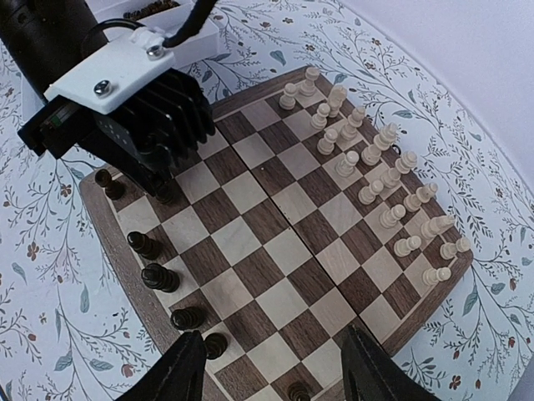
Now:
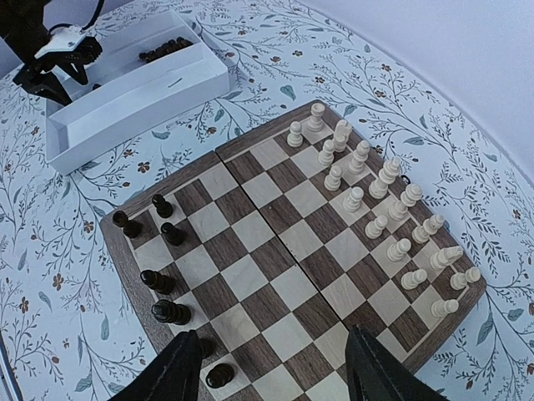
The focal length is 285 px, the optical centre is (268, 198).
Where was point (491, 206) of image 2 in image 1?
[476, 183]
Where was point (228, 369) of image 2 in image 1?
[221, 339]
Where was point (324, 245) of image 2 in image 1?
[317, 208]
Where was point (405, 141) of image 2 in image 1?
[394, 113]
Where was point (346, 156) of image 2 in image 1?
[339, 122]
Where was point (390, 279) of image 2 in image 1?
[383, 245]
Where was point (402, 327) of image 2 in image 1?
[395, 293]
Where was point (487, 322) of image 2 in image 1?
[472, 294]
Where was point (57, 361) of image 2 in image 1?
[33, 338]
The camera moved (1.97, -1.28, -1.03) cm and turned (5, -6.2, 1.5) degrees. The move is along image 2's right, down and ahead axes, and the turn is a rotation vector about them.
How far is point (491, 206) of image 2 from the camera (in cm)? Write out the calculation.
Same point in image 1: (476, 183)
Lens distortion: too large to triangulate
Estimated depth ~ 28.5 cm
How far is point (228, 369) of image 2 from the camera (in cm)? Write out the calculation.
Same point in image 1: (221, 339)
Lens distortion: too large to triangulate
Estimated depth ~ 19.1 cm
